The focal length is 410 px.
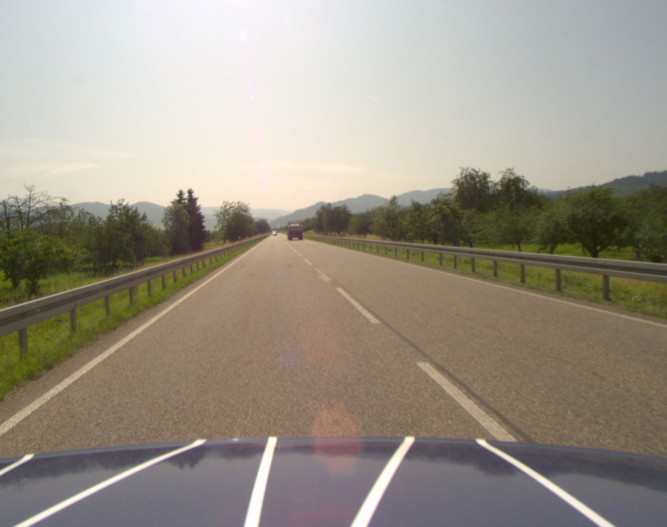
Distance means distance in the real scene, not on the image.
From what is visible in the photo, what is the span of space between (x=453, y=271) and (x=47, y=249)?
32.2 meters

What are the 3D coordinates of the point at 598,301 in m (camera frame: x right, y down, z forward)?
(5.79, 0.81, 10.19)

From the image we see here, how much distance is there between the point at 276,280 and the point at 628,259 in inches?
1431

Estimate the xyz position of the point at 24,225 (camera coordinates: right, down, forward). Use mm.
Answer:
(-32106, -3836, 37580)

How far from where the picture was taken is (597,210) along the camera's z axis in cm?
3250

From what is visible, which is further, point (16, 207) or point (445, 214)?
point (16, 207)

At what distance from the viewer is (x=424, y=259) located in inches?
842

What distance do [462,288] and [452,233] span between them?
1833cm

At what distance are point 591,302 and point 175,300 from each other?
9.65 metres

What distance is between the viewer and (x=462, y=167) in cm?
7475

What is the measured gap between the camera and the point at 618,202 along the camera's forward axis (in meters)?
33.0

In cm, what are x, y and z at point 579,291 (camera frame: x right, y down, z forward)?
(624, 68, 1172)

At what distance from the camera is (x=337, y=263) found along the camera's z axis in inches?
784

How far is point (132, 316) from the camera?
767 cm

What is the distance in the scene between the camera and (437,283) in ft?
40.6

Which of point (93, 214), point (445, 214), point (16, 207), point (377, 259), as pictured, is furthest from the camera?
point (93, 214)

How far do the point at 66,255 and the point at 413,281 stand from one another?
3026 centimetres

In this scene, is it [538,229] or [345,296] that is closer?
[345,296]

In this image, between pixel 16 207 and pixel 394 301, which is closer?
pixel 394 301

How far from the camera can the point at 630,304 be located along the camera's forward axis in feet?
32.9

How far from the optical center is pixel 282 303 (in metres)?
9.48

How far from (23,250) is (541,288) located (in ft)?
123

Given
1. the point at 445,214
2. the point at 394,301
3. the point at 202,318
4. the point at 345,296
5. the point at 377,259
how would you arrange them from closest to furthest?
the point at 202,318 → the point at 394,301 → the point at 345,296 → the point at 377,259 → the point at 445,214
